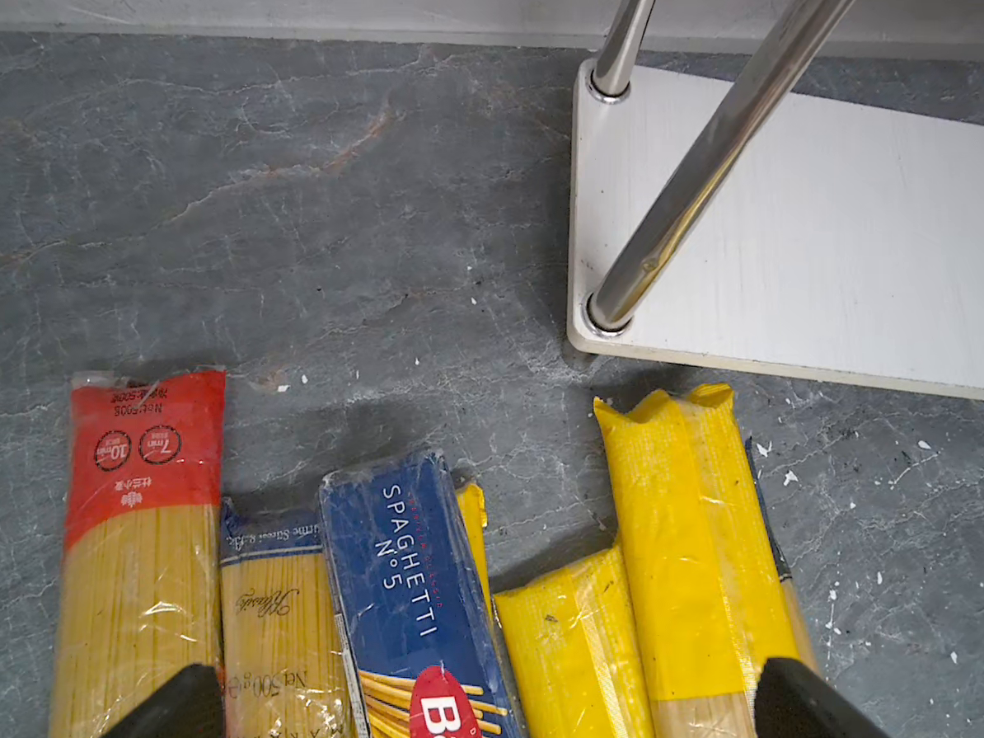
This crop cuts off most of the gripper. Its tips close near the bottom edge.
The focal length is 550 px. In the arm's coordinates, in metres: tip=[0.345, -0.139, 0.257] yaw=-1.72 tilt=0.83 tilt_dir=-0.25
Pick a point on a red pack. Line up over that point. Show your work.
Red pack: pixel (143, 531)
Spot straight below the gripper: (445, 644)
Error right in the picture ≈ -0.156 m
Error up in the picture ≈ 0.051 m
Picture right, in the arm's axes = (cos(yaw), sin(yaw)) = (cos(-1.72), sin(-1.72)) = (-0.149, -0.989)
Picture up, in the arm's axes = (-sin(yaw), cos(yaw)) = (0.989, -0.149)
Move = error right · picture right + error up · picture up = -0.156 · (-0.149, -0.989) + 0.051 · (0.989, -0.149) = (0.074, 0.147) m
Target = tip + move = (0.345, -0.139) + (0.074, 0.147) = (0.419, 0.008) m
Length of the move = √(0.074² + 0.147²) = 0.165 m
Already lined up (within 0.02 m)? 0.165 ≥ 0.02, so no
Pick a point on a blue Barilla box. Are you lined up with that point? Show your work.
Blue Barilla box: pixel (438, 686)
Spot straight below the gripper: (445, 644)
Error right in the picture ≈ -0.004 m
Error up in the picture ≈ -0.017 m
Picture right, in the arm's axes = (cos(yaw), sin(yaw)) = (cos(-1.72), sin(-1.72)) = (-0.149, -0.989)
Picture up, in the arm's axes = (-sin(yaw), cos(yaw)) = (0.989, -0.149)
Move = error right · picture right + error up · picture up = -0.004 · (-0.149, -0.989) + (-0.017) · (0.989, -0.149) = (-0.016, 0.006) m
Target = tip + move = (0.345, -0.139) + (-0.016, 0.006) = (0.329, -0.133) m
Length of the move = √((-0.016)² + 0.006²) = 0.017 m
Lined up (within 0.02 m)? 0.017 < 0.02, so yes
